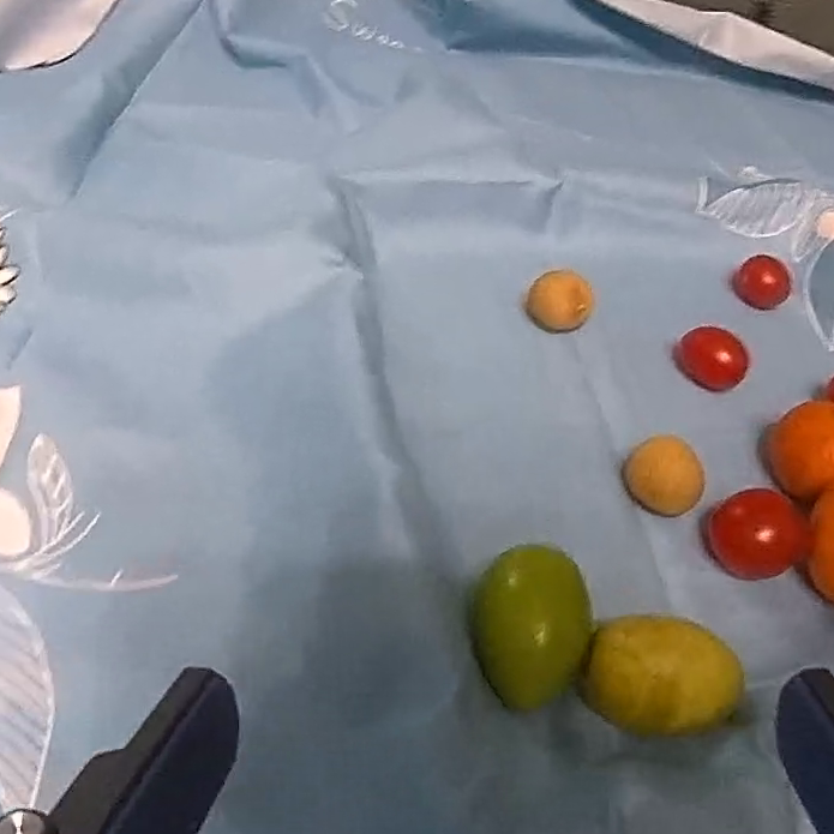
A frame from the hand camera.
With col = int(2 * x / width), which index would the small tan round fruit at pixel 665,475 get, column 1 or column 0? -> Column 1
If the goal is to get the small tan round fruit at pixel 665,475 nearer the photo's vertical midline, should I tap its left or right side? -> Right
